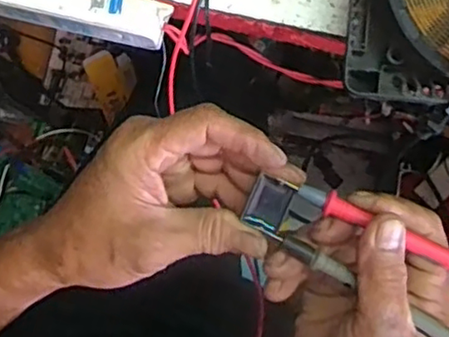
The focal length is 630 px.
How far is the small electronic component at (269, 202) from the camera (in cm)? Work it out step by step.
Opposite edges: (280, 180), (257, 230)
Physical size ~ 3.1 cm
Apparent size = sqrt((280 - 257)**2 + (230 - 180)**2) = 55 px
Distance from the camera = focal length * physical size / apparent size = 630 * 3.1 / 55 = 35.5 cm
